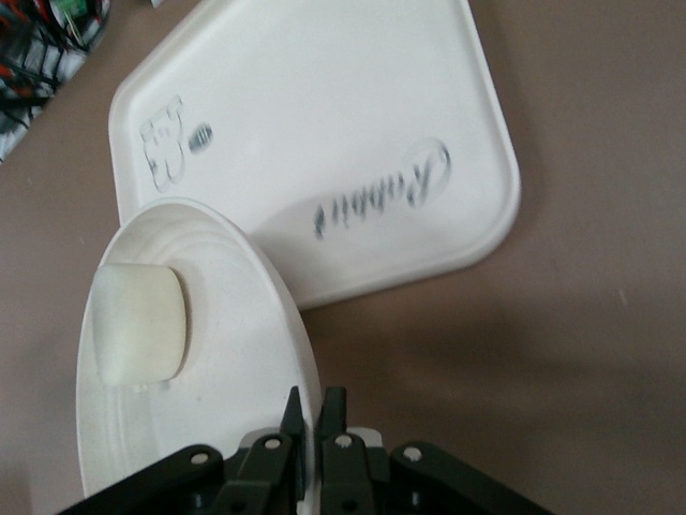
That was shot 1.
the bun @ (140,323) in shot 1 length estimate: 0.067 metres.
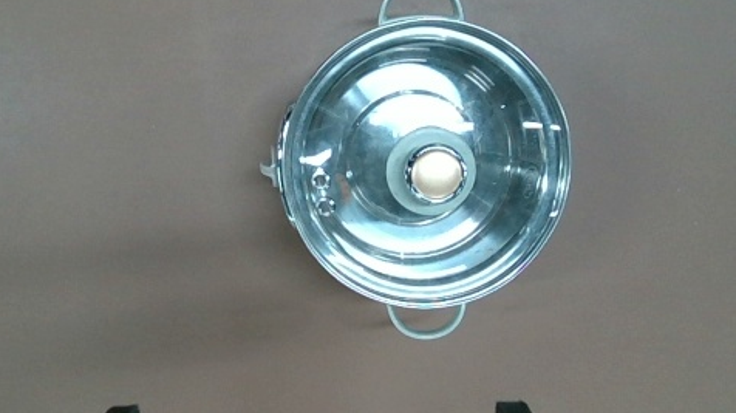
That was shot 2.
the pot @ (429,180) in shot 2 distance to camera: 0.446 metres.
